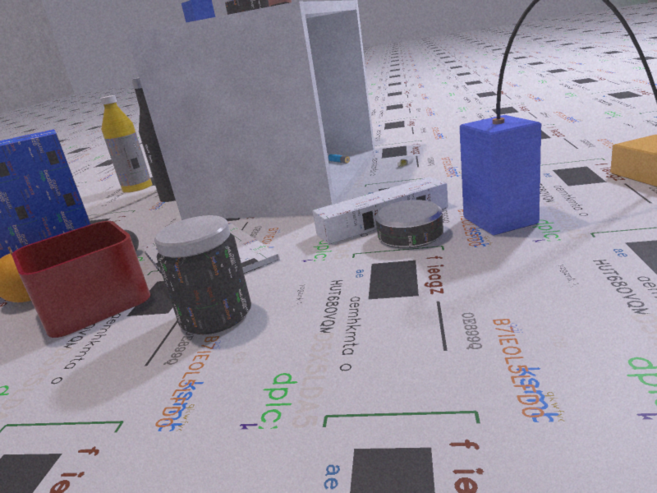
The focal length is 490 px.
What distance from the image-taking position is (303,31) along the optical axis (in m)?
0.656

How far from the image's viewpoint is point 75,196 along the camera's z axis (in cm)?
68.6

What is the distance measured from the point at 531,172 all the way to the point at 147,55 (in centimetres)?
56.8

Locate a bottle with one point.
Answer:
[124, 148]

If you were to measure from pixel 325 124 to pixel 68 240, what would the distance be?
0.576m

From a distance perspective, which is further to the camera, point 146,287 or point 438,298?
point 146,287

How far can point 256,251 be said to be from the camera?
652 mm

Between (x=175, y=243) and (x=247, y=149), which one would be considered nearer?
(x=175, y=243)

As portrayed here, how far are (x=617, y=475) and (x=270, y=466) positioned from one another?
0.215 m

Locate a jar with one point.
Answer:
[203,274]

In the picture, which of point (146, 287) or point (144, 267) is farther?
point (144, 267)

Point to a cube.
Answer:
(198, 10)

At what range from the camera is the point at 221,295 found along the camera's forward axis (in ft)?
1.587

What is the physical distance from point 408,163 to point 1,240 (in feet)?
2.197

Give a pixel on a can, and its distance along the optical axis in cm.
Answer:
(409, 223), 59.5 cm

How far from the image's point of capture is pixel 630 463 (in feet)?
0.969

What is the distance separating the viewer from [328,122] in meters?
1.027

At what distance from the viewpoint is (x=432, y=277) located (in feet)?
1.759

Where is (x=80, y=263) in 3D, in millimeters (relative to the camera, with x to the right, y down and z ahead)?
(-270, 18, 534)

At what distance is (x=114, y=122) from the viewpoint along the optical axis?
1025 millimetres

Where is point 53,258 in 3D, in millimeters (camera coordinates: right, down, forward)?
(-345, 15, 619)
